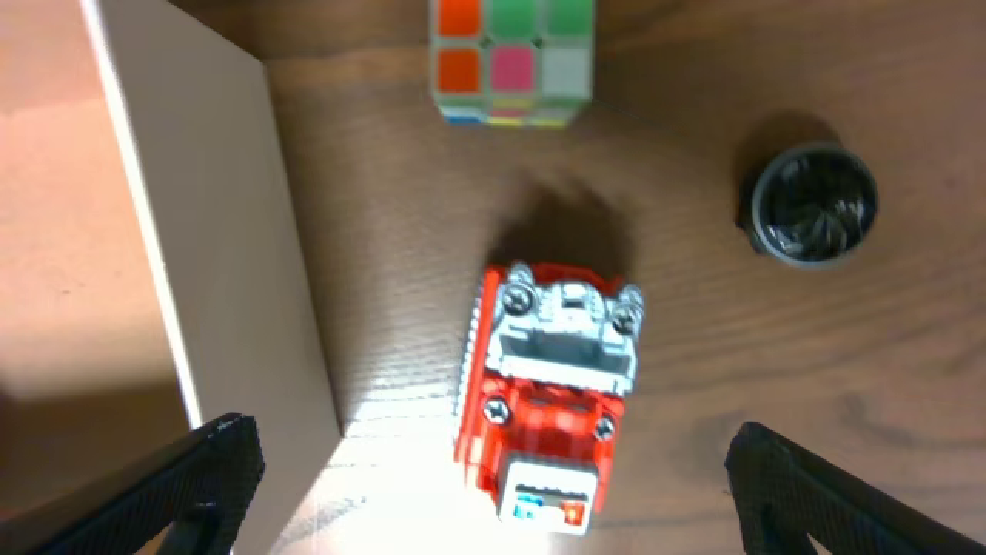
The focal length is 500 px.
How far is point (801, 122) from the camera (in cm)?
22.9
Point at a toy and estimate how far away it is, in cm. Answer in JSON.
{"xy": [549, 364], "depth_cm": 17.7}
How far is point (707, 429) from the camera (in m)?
0.246
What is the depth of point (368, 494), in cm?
24.9
